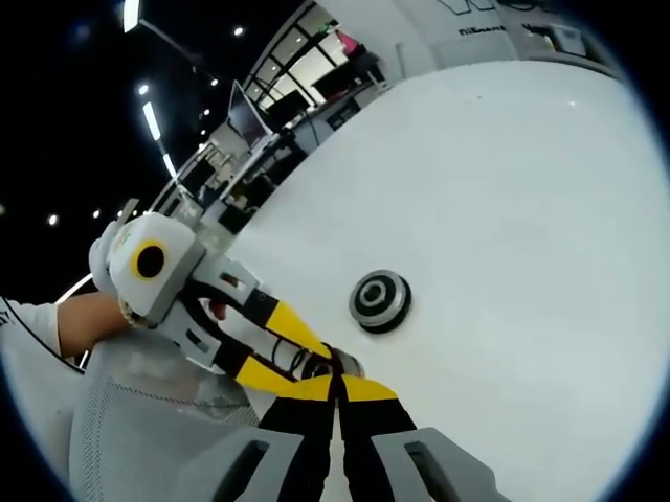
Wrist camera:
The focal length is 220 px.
Could you tell me how far apart point x=454, y=232 and point x=473, y=130 really are, in centimetres? No need to be exact. Answer: Roughly 20 centimetres.
Of point x=294, y=100 and point x=157, y=314, which lies nearer to the camera? Answer: That would be point x=157, y=314.
What's the length of the vector from point x=453, y=156 to point x=294, y=100, in centimetres? No need to be exact. Answer: Straight line: 277 centimetres.
